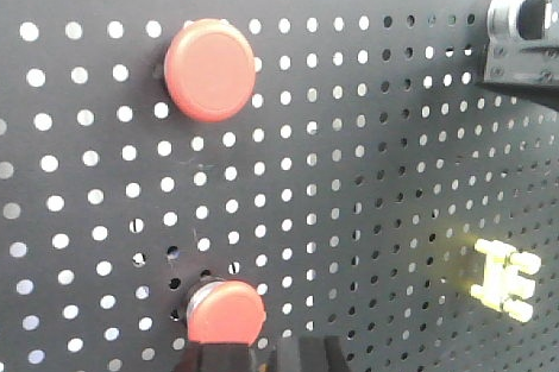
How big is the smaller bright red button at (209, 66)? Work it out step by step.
True size ≈ 3.9 cm
Endpoints: (209, 19), (209, 121)
Size in pixels = 121 - 19 = 102 px
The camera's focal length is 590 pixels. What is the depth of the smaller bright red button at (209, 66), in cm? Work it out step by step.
Depth = focal length · true size / size in pixels = 590 · 3.9 / 102 = 22.6 cm
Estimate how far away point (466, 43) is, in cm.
33.2
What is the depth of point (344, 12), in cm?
28.1
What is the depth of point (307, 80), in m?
0.28
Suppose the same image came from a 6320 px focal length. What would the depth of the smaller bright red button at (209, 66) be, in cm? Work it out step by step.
Depth = focal length · true size / size in pixels = 6320 · 3.9 / 102 = 241.6 cm
